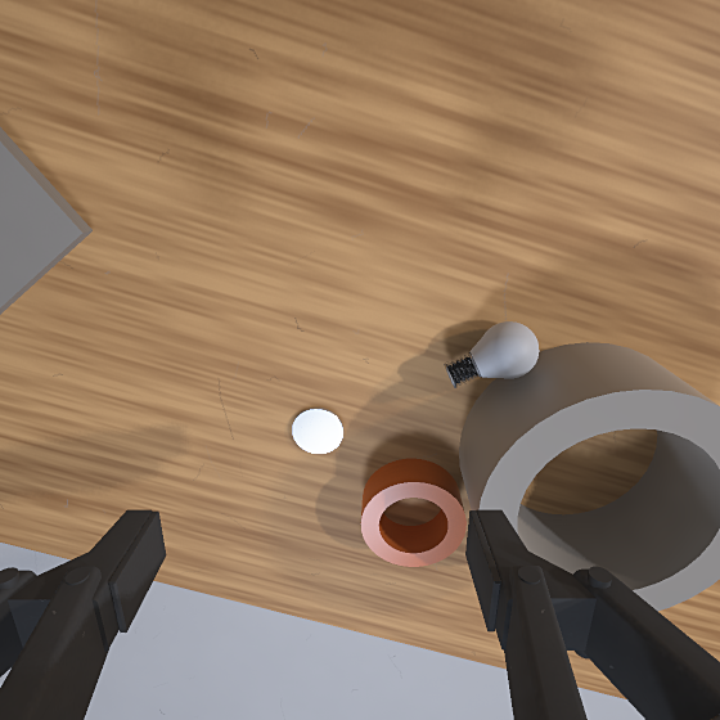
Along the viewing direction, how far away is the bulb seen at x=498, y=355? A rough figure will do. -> 0.19 metres or so.
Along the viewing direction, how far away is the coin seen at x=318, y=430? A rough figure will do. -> 0.23 metres or so.
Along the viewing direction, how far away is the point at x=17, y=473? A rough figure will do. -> 0.24 metres or so.
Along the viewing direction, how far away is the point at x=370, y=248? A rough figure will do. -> 0.20 metres or so.
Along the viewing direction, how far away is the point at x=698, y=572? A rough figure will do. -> 0.19 metres or so.
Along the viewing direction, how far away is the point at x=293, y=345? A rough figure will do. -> 0.21 metres or so.
